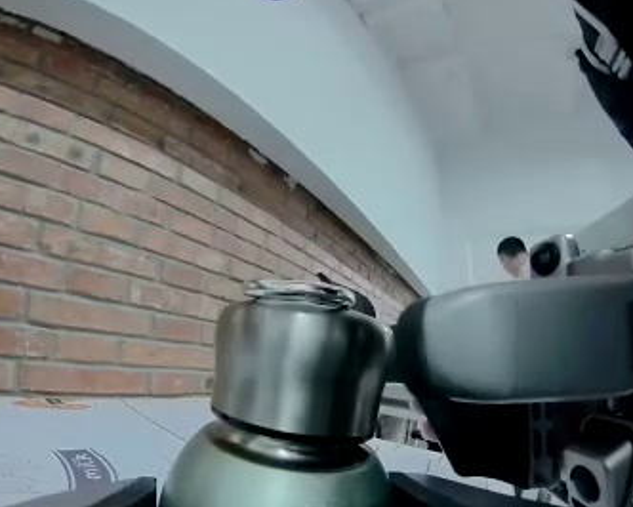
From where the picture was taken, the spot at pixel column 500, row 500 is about 55 mm away.
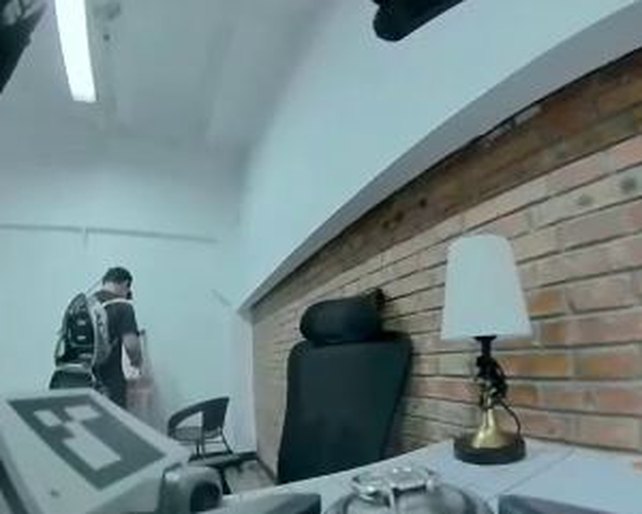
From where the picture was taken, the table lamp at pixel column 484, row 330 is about 435 mm away.
